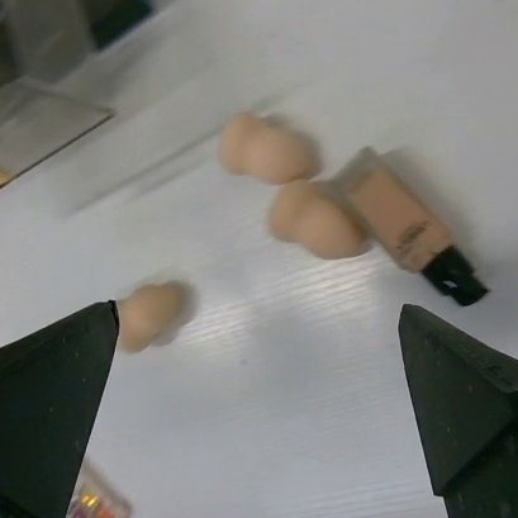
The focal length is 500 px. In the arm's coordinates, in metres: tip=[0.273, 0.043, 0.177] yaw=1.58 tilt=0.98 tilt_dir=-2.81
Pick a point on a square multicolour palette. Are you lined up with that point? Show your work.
Square multicolour palette: at (99, 511)
Where the gripper would land, going straight down: (386, 295)
Error right in the picture ~ -0.221 m
Error up in the picture ~ -0.169 m
Picture right, in the arm's axes = (cos(yaw), sin(yaw)) = (cos(1.58), sin(1.58)) = (-0.009, 1.000)
Picture up, in the arm's axes = (-sin(yaw), cos(yaw)) = (-1.000, -0.009)
Move = error right * picture right + error up * picture up = -0.221 * (-0.009, 1.000) + (-0.169) * (-1.000, -0.009) = (0.171, -0.219) m
Goal = tip + move = (0.273, 0.043) + (0.171, -0.219) = (0.444, -0.176) m
Length of the move = sqrt(0.171**2 + (-0.219)**2) = 0.278 m
Lined up (within 0.02 m)? 0.278 >= 0.02, so no
